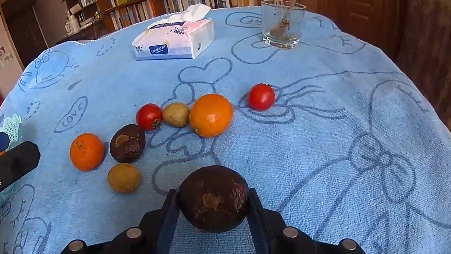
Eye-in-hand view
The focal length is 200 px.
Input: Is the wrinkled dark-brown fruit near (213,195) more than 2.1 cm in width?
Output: yep
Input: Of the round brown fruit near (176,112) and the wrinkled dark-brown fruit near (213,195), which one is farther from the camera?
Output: the round brown fruit
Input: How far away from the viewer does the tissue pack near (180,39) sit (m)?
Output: ~0.278 m
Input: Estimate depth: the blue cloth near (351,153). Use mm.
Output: ~147 mm
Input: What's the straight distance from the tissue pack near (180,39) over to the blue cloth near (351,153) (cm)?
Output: ~27.3 cm
